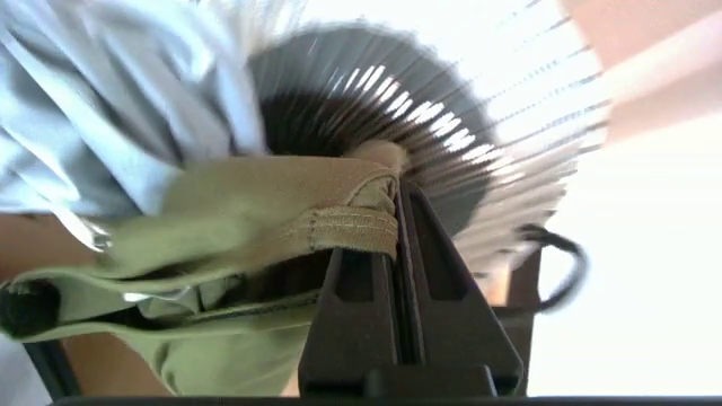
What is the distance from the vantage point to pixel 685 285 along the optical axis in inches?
21.50

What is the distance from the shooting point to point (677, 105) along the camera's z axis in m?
0.566

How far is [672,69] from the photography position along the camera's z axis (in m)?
0.553

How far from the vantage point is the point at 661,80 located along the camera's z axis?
1.851 ft

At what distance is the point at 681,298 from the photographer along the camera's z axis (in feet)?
1.797

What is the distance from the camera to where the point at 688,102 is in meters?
0.557

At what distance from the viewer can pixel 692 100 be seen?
555mm
